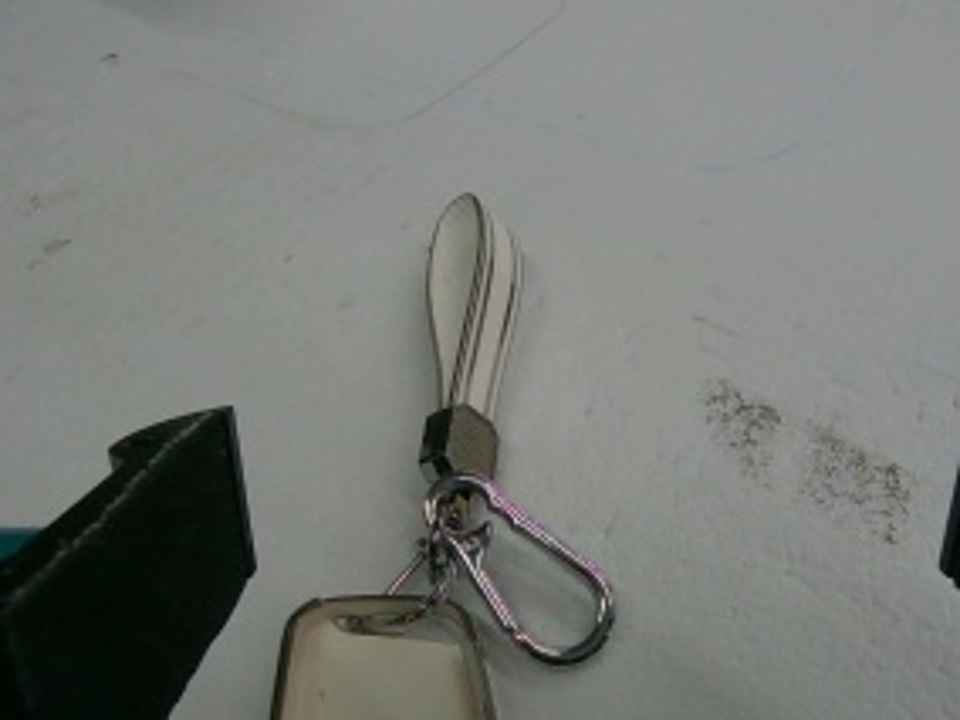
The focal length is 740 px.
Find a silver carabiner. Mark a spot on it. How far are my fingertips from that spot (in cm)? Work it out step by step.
Where the fingertips would meet: at (574, 447), depth ~ 11.2 cm
Silver carabiner: at (461, 485), depth ~ 15.3 cm
Forward = object depth - fingertip depth = 15.3 - 11.2 = 4.1 cm
Right of the fingertips ~ -2.0 cm
Down from the fingertips ~ 1.0 cm
Straight-line distance = sqrt(forward**2 + right**2 + down**2) = sqrt(4.1**2 + (-2.0)**2 + 1.0**2) = 4.7 cm
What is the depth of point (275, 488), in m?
0.172
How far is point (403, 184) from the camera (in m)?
0.248
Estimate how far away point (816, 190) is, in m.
0.231
